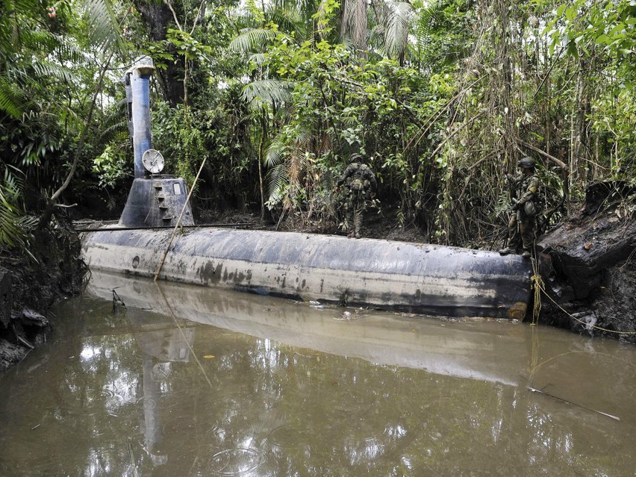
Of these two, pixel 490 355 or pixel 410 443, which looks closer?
pixel 410 443

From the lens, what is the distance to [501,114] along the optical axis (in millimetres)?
7586

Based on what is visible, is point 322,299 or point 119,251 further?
point 119,251

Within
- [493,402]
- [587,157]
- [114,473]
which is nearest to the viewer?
[114,473]

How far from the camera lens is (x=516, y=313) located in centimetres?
656

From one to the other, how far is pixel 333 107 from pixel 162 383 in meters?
7.48

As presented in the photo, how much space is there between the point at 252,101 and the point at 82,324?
8.42 meters

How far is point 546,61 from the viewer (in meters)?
8.08

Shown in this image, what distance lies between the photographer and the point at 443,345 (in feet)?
18.8

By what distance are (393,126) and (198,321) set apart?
6.09m

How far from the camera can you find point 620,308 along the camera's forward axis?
592cm

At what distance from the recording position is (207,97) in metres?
15.1

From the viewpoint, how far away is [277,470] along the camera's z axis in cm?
314

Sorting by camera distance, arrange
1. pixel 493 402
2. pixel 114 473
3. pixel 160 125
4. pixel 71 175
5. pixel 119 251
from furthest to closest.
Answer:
pixel 160 125, pixel 119 251, pixel 71 175, pixel 493 402, pixel 114 473

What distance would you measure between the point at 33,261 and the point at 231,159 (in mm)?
8483

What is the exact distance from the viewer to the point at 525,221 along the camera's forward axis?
674cm

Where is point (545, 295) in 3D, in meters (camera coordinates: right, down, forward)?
(3.13, 0.79, 6.48)

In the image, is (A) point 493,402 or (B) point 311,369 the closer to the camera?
(A) point 493,402

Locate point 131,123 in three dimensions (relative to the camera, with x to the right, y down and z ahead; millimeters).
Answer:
(-5050, -3111, 13072)

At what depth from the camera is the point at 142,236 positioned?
1107 centimetres

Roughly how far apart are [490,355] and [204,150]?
37.7 ft

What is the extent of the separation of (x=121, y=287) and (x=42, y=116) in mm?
3418

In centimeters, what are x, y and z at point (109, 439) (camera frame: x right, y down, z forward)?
(-153, 147, 355)
